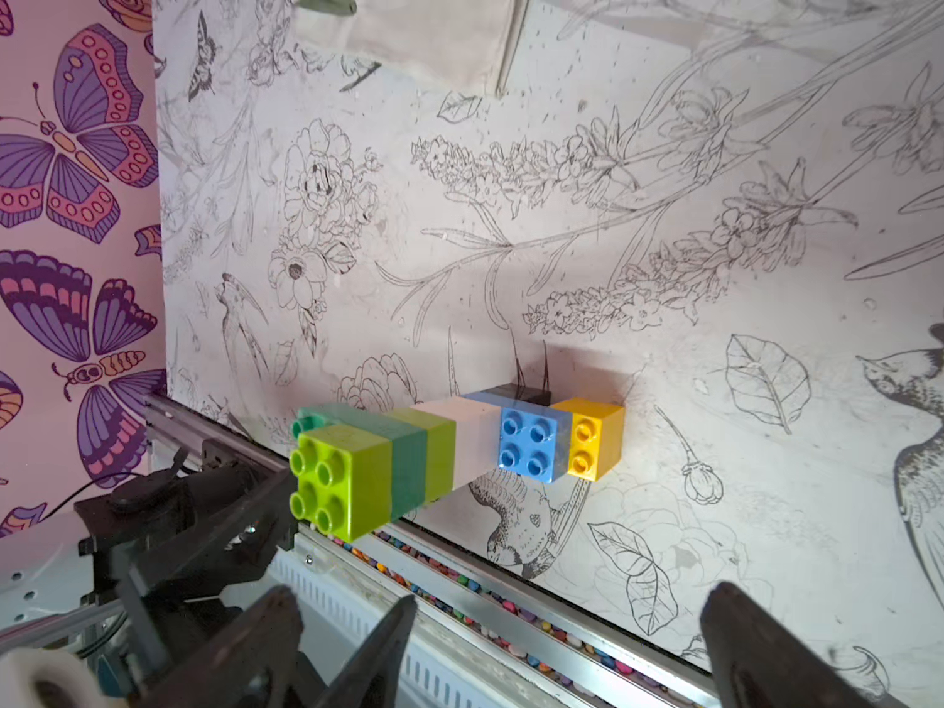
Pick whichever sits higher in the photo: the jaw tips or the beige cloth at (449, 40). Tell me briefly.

In the photo, the beige cloth at (449, 40) appears higher than the jaw tips.

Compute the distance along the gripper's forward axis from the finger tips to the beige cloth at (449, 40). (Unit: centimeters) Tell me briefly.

29 centimetres or so.

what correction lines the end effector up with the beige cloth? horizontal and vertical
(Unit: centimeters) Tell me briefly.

It needs 4 centimetres left and 15 centimetres up.

